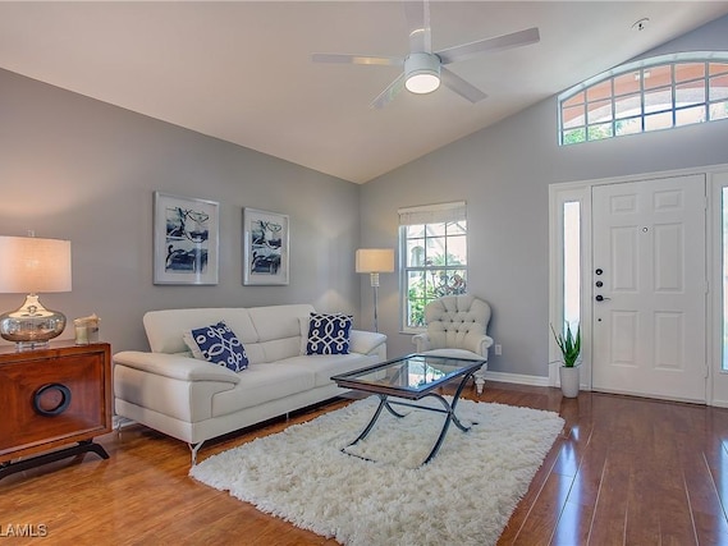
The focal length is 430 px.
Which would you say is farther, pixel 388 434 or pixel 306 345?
pixel 306 345

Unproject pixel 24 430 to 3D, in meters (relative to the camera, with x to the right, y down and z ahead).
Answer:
(-1.93, 0.90, 2.45)

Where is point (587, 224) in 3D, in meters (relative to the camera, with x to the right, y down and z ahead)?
(2.30, -0.50, 4.35)

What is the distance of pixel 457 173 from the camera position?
16.8 feet

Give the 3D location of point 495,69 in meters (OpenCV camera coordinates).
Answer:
(1.19, -1.83, 3.82)

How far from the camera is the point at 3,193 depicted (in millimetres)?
2789

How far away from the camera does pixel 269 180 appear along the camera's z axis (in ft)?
15.2

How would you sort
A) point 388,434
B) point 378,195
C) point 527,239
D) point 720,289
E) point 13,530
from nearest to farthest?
point 13,530
point 388,434
point 720,289
point 527,239
point 378,195

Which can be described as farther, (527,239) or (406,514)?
(527,239)

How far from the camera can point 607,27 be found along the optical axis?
3.51 m

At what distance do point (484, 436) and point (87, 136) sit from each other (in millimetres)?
3615

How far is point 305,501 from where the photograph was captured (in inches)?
83.6

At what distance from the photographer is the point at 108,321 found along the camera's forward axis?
3287mm

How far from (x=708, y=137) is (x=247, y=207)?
4370 millimetres

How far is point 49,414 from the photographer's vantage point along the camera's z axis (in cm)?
254

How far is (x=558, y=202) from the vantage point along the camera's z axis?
14.8ft

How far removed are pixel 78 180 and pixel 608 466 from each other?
407 cm

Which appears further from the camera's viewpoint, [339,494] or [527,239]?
[527,239]

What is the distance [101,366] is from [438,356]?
2.58 m

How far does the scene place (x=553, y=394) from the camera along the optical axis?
13.8 ft

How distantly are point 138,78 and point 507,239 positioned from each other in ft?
12.5

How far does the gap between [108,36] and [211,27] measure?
613mm

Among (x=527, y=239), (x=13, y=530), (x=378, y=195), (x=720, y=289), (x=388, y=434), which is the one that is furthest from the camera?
(x=378, y=195)
